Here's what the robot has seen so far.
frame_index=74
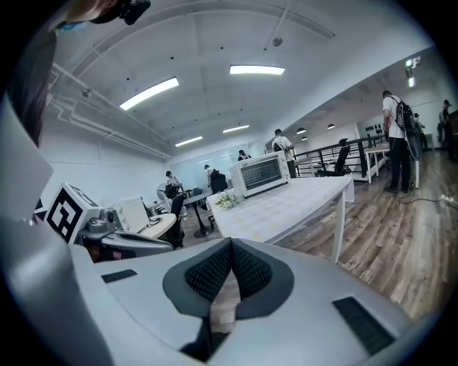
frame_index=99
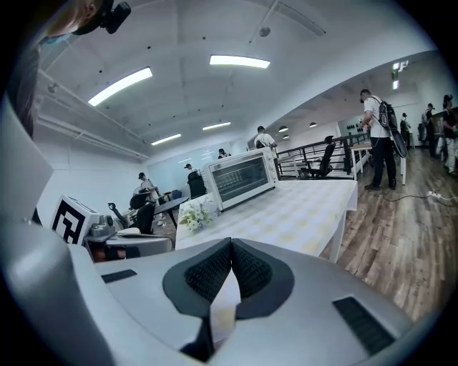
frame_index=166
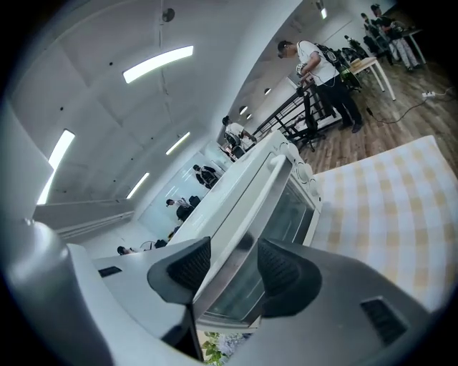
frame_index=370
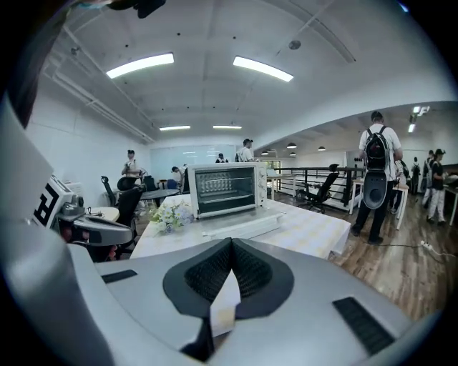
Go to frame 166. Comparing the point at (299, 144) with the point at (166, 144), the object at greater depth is the point at (166, 144).
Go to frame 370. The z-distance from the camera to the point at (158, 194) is 1.65 metres.
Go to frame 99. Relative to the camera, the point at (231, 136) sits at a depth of 5.17 metres.
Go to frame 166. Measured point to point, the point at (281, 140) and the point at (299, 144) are 2.43 metres apart.
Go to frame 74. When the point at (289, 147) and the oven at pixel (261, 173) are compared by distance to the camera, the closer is the oven at pixel (261, 173).
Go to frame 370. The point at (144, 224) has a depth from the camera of 2.08 metres.
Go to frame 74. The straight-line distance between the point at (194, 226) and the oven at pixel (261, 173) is 2.49 metres.
